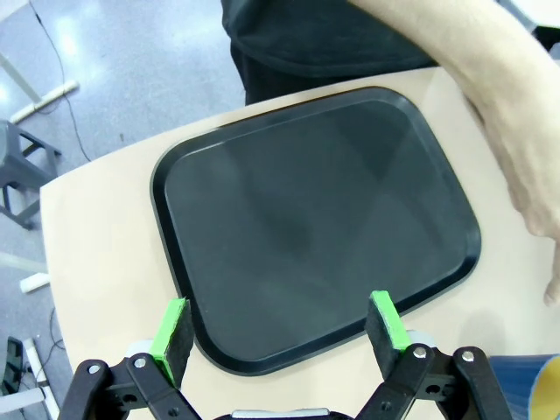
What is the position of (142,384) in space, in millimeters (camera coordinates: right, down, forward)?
(-41, 50, 78)

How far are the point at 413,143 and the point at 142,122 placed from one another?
4.363 feet

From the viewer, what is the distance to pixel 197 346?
0.283 m

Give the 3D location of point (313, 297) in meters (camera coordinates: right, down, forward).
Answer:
(0.035, 0.083, 0.312)

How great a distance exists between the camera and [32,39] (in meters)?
1.517

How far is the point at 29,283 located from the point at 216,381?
4.476ft

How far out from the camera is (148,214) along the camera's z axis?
0.330m

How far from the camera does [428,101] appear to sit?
39.6 centimetres

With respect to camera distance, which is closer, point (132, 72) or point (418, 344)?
point (418, 344)

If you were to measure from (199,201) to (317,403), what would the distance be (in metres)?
0.247

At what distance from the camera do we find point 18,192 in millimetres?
1231

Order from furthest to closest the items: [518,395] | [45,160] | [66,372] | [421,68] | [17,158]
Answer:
[45,160] → [66,372] → [17,158] → [421,68] → [518,395]

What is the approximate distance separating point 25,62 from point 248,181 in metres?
2.256

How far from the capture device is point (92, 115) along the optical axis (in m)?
1.360

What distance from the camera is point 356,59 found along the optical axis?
1.257ft

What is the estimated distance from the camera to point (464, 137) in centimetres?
38.3

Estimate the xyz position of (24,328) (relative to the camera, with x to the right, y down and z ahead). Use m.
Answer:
(-1.199, 0.535, 1.076)

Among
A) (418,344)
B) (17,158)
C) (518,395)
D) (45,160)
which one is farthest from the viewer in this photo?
(45,160)

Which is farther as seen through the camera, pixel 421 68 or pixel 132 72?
pixel 132 72

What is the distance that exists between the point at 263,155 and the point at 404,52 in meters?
0.253

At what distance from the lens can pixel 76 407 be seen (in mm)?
65

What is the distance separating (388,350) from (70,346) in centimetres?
34.5

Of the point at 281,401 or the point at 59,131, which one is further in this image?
the point at 59,131
